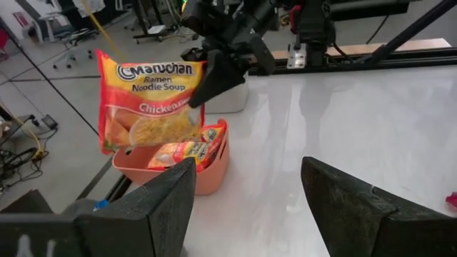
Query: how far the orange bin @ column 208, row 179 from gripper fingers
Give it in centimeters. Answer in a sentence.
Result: Measured at the fingertips, my distance to the orange bin @ column 208, row 179 is 28.4 cm.
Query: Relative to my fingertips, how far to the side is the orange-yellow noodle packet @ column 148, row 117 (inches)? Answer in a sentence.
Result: The lateral offset of the orange-yellow noodle packet @ column 148, row 117 from the gripper fingertips is 4.4 in to the left.
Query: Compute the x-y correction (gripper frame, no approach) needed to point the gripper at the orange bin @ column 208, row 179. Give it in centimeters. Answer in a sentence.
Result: The sideways and vertical offset from the gripper's axis to the orange bin @ column 208, row 179 is 4.6 cm to the left and 15.1 cm down.
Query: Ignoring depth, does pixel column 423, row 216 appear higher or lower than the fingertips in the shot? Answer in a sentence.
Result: Pixel column 423, row 216 is lower in the shot.
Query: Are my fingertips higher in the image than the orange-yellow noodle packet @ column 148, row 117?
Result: No.
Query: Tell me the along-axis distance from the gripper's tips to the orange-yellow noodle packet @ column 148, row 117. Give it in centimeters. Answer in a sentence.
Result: The fingertips would come level with the orange-yellow noodle packet @ column 148, row 117 after a forward move of 17.9 cm.
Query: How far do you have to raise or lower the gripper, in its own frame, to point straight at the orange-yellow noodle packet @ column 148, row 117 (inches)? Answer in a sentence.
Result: The gripper's vertical error to the orange-yellow noodle packet @ column 148, row 117, expressed in its own frame, is 1.1 in down.
